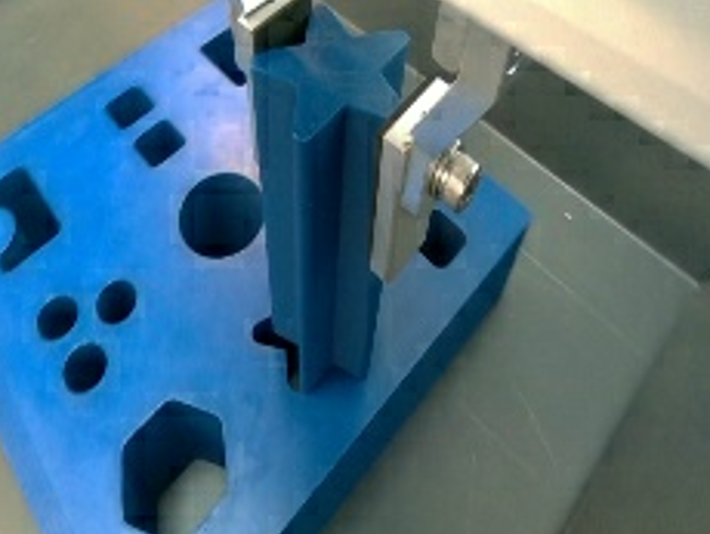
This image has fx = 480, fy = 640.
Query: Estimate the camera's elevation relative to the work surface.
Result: about 23.0 cm
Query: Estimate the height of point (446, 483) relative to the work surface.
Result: about 0.0 cm
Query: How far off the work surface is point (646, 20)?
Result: about 19.1 cm
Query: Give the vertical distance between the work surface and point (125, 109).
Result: about 4.2 cm
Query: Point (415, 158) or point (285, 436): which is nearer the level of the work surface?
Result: point (285, 436)
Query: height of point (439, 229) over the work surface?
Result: about 4.1 cm
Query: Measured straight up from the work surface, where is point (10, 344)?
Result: about 5.0 cm
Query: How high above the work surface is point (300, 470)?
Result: about 5.0 cm
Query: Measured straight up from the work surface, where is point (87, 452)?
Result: about 5.0 cm
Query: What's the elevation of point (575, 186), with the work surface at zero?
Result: about 0.0 cm
